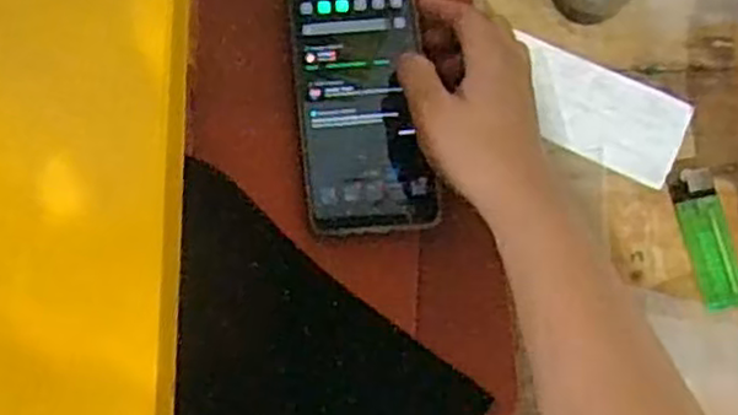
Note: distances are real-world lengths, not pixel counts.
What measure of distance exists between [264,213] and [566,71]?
0.20 metres

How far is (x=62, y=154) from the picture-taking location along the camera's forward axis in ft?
1.16

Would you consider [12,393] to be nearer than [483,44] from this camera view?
Yes

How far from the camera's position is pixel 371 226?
489 millimetres

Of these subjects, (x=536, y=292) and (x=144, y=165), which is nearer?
(x=144, y=165)

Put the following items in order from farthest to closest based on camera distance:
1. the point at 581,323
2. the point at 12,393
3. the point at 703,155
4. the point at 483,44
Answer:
the point at 703,155 → the point at 483,44 → the point at 581,323 → the point at 12,393

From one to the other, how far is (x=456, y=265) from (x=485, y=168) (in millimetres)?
89

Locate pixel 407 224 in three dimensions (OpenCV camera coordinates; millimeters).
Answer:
(22, 9, 491)

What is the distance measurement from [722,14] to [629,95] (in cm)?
8.1

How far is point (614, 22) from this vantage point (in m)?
0.53

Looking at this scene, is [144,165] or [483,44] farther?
[483,44]

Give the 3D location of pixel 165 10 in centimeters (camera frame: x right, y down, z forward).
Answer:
(-8.7, -8.5, 36.2)

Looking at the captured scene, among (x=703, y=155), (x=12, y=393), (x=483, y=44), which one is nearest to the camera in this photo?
(x=12, y=393)

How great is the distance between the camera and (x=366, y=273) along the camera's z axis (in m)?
0.49

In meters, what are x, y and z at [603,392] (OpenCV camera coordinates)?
(0.096, 0.076, 0.361)

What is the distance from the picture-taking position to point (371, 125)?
0.49 metres

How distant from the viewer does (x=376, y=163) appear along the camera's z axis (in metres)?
0.49

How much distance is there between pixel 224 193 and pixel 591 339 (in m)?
0.21

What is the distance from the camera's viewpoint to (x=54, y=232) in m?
0.35

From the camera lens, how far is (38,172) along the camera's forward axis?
0.35m

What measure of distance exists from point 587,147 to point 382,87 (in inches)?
5.13

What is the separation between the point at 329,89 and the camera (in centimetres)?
49.3

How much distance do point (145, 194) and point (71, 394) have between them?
0.09 m
